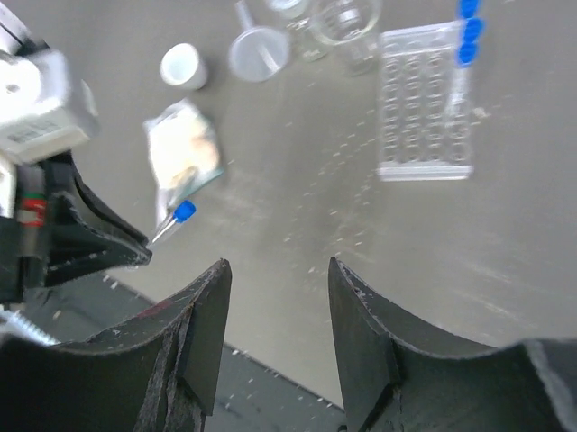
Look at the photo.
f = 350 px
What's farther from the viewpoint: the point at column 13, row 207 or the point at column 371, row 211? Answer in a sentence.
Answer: The point at column 371, row 211 is the farther one.
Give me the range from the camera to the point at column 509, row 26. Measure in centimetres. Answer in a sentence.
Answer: That's 31.6 centimetres.
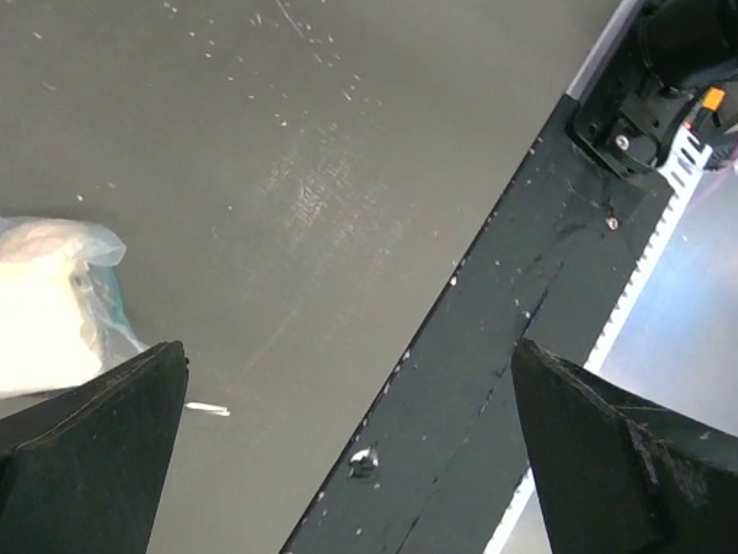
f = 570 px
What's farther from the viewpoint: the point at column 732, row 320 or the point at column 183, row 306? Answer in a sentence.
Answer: The point at column 732, row 320 is the farther one.
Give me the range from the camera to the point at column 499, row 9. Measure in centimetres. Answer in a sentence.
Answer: That's 36.3 centimetres.
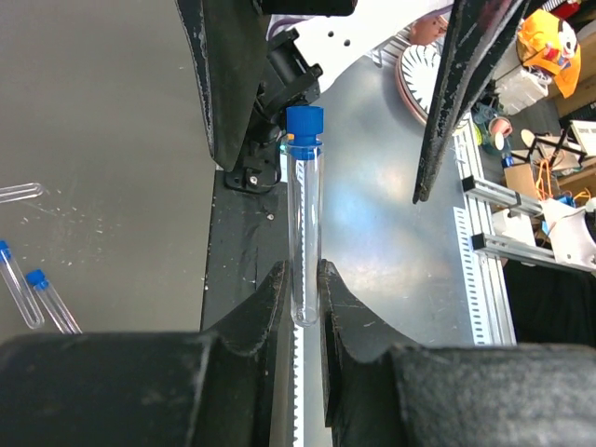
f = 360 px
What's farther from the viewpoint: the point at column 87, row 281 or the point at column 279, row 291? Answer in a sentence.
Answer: The point at column 87, row 281 is the farther one.
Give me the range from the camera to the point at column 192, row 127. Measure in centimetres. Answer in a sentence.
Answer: That's 46.6 centimetres.
